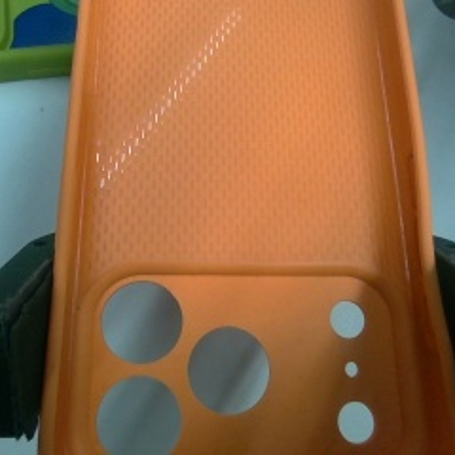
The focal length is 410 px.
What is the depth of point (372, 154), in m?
0.087
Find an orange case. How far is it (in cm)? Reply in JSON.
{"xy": [245, 194], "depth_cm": 8.4}
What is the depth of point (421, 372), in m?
0.076
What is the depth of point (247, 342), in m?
0.145
